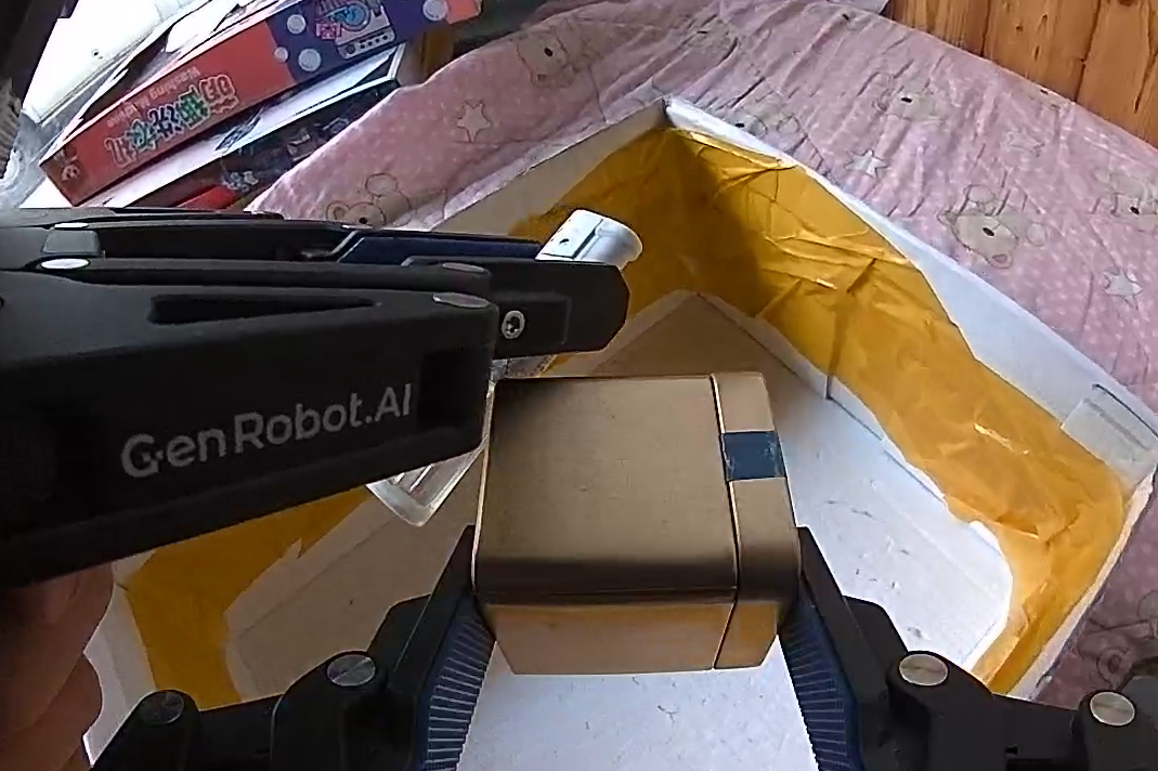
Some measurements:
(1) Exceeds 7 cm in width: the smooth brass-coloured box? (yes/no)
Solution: No
